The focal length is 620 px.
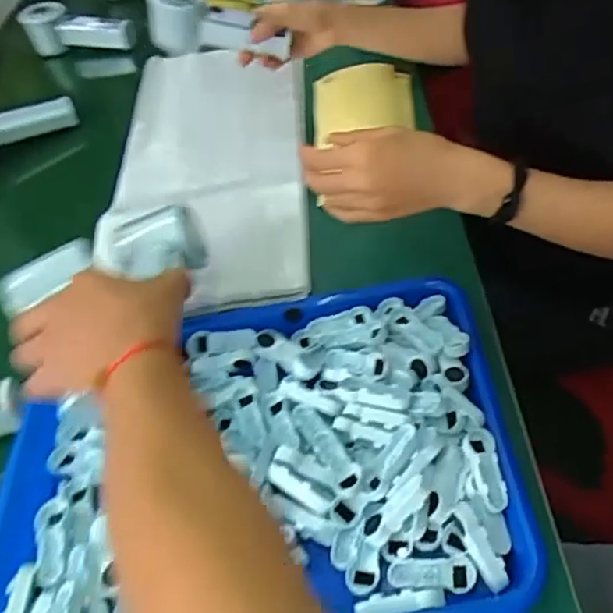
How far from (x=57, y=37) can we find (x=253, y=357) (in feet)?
2.128

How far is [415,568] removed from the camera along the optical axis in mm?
389

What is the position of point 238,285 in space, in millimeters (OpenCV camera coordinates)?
(-74, -27, 734)

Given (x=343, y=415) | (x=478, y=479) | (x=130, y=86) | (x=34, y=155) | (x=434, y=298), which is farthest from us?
(x=130, y=86)

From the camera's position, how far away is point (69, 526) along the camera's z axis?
0.447 m

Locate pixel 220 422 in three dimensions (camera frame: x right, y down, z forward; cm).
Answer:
(-5.9, 8.2, 48.6)

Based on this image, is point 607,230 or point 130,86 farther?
point 130,86

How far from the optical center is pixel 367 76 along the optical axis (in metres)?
0.746

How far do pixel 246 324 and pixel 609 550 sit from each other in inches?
13.33

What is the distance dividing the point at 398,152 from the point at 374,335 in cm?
13.9

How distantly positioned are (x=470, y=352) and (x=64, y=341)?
26.1 centimetres

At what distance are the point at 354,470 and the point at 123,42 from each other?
2.398 feet

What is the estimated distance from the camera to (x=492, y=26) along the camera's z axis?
69.1 centimetres

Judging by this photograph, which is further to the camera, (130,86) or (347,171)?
(130,86)

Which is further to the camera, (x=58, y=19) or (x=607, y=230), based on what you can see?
(x=58, y=19)

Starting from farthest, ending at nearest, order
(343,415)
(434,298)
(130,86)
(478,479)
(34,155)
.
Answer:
(130,86) → (34,155) → (434,298) → (343,415) → (478,479)

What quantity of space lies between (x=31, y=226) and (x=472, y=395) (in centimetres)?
89.6

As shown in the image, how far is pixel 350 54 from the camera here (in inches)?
28.95

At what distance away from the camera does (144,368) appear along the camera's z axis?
0.330 m

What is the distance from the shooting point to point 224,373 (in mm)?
504

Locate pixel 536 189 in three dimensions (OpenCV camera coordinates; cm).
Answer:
(17.6, -8.8, 44.9)

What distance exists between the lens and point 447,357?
1.470ft

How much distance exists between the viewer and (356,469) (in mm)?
409
